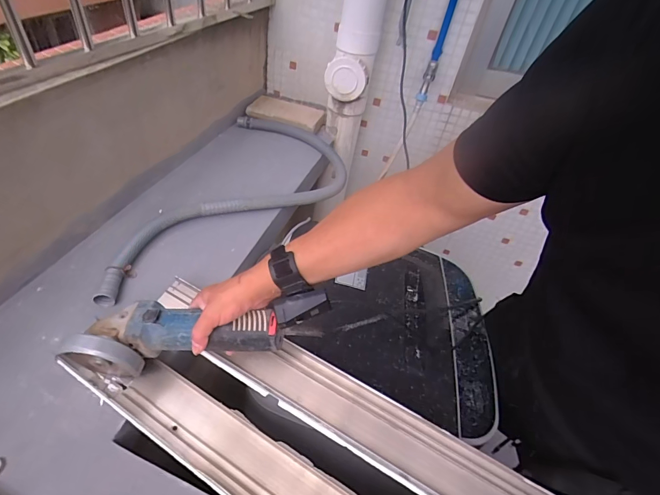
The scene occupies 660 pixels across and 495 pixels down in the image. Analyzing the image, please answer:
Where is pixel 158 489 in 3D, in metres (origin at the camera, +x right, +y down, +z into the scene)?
(-0.215, 0.301, 0.453)

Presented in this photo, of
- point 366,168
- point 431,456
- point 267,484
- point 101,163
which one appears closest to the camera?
point 267,484

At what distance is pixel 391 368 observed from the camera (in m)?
0.615

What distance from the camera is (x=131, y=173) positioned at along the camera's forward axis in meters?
0.772

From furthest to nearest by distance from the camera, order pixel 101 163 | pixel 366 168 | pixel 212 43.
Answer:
pixel 366 168, pixel 212 43, pixel 101 163

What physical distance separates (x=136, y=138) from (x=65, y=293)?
36.1cm

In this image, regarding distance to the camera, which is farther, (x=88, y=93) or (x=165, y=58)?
(x=165, y=58)

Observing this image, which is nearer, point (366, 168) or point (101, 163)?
point (101, 163)

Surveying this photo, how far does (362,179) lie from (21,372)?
1.096 metres

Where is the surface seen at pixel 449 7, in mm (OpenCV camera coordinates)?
(325, -657, 987)

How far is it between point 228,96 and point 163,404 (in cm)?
86.7

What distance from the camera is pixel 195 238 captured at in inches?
29.33

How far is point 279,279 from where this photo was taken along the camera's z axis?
17.57 inches

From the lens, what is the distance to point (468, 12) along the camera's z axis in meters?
0.952

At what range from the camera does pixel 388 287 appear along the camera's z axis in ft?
2.420

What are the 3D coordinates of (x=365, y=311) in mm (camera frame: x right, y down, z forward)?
(63, 116, 679)

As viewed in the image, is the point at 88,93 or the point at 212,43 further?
the point at 212,43

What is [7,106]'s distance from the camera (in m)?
0.474

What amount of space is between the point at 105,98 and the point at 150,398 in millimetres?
539

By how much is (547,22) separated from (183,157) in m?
1.076

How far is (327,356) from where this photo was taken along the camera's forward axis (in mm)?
594

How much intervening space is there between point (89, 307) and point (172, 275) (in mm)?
149

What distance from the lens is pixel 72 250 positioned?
67.5cm
